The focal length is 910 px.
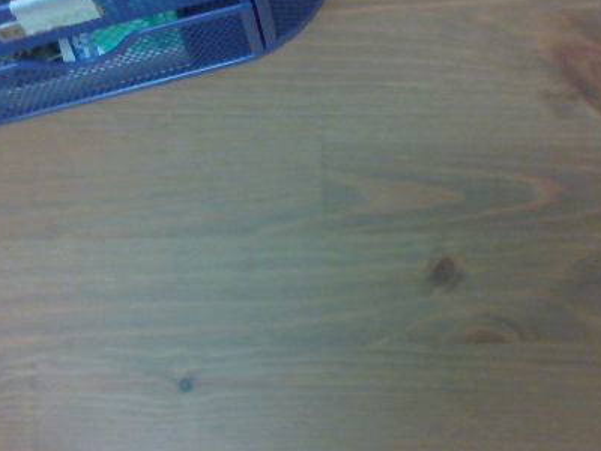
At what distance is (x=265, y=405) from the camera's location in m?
0.373

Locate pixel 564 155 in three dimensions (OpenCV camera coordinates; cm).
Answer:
(10.9, -2.9, 38.0)

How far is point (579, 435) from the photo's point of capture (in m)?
0.370

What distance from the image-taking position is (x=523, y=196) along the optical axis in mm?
379

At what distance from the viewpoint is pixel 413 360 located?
0.374 meters

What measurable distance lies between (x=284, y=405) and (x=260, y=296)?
0.046 m

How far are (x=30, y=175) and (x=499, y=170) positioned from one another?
19.5cm

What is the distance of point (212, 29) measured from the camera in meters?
0.345

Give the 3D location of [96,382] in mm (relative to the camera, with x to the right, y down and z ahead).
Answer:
(-84, 65, 375)

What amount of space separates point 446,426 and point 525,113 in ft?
0.438

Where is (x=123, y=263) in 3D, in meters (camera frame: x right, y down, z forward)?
(-0.074, 0.016, 0.379)

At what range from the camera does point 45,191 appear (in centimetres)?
38.3

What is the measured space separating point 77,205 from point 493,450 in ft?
0.655

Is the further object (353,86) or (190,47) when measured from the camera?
(353,86)

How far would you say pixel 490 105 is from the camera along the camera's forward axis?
0.383 m

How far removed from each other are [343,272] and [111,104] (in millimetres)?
120

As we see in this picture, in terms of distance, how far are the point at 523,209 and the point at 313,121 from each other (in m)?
0.095

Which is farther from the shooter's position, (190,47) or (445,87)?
(445,87)

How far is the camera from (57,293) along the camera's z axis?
37.9cm

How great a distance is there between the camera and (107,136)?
38.4cm
